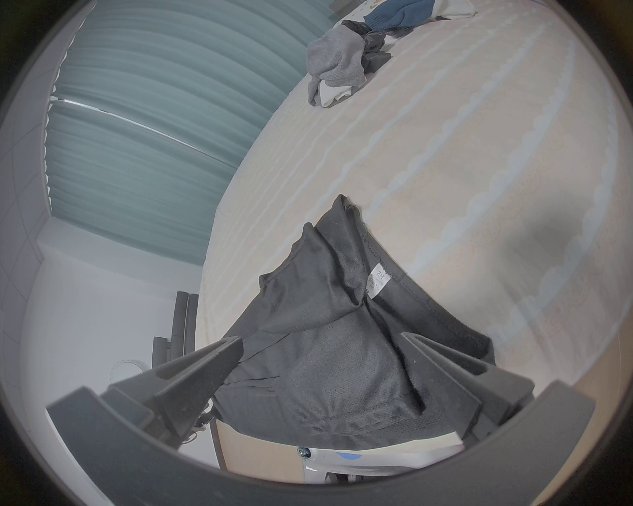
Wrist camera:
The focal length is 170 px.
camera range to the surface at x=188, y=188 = 1425 millimeters
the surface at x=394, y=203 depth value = 157 millimeters
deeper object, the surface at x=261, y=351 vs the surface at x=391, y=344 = The surface at x=261, y=351
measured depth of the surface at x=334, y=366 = 139 millimeters
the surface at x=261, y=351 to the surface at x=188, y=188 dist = 1878 millimeters
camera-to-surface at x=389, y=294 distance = 135 millimeters
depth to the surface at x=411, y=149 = 154 millimeters
